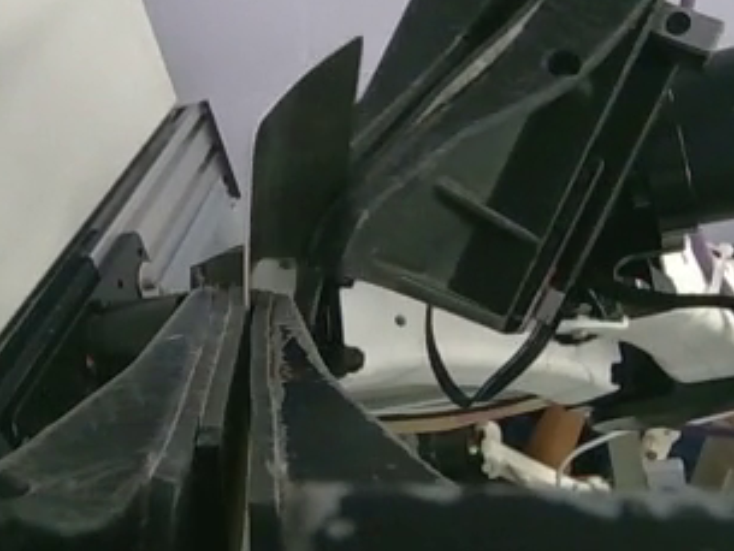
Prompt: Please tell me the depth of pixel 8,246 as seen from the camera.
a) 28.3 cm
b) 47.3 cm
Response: b) 47.3 cm

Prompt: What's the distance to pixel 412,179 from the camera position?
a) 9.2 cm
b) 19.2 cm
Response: b) 19.2 cm

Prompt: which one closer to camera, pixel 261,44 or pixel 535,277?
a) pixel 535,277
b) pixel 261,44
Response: a) pixel 535,277

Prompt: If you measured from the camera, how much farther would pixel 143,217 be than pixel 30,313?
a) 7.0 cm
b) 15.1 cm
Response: b) 15.1 cm

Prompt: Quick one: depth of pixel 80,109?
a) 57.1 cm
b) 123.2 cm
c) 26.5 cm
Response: a) 57.1 cm

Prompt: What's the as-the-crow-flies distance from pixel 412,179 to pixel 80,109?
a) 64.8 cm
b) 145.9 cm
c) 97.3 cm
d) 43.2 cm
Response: d) 43.2 cm

